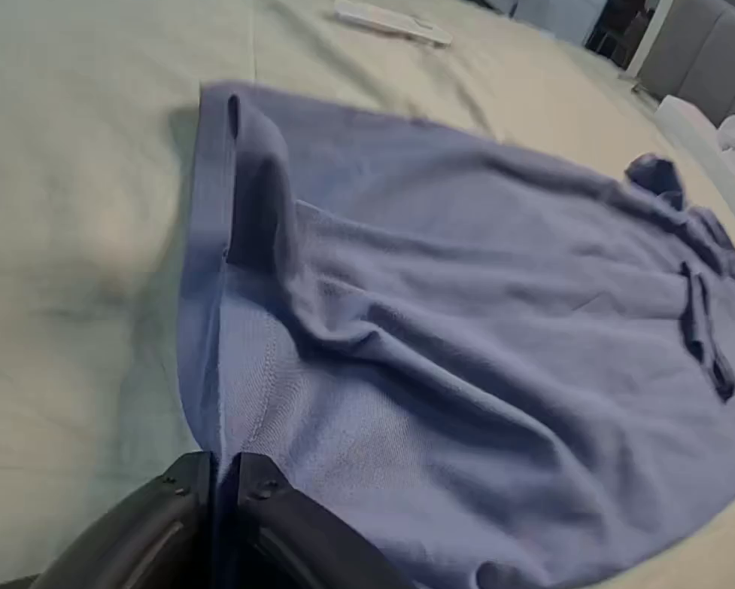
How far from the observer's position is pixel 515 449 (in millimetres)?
160

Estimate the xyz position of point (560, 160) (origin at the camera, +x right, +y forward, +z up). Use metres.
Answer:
(0.164, 0.326, 0.104)

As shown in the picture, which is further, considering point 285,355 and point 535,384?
point 535,384

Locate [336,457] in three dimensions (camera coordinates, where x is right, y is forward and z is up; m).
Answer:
(-0.008, 0.136, -0.054)

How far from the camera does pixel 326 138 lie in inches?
9.46

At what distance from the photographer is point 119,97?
0.733ft

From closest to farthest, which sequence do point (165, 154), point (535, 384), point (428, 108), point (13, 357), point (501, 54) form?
point (13, 357) → point (535, 384) → point (165, 154) → point (428, 108) → point (501, 54)

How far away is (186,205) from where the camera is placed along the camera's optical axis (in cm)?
18.9

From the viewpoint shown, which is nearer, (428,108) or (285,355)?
(285,355)

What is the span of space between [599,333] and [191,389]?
21.2cm

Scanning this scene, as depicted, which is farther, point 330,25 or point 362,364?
point 330,25

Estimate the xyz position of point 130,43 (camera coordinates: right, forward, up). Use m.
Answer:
(-0.181, 0.270, 0.210)

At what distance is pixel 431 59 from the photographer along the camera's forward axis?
16.77 inches

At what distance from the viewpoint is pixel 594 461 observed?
16.6 centimetres

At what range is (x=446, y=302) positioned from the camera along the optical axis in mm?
197

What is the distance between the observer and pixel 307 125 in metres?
0.239

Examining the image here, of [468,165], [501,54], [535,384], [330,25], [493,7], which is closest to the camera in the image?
[535,384]

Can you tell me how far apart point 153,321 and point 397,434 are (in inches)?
3.99

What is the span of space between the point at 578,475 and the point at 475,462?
47mm

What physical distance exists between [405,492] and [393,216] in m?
0.135

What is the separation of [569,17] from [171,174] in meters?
3.248

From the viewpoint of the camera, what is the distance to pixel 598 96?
62.9 cm

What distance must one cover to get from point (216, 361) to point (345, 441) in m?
0.052
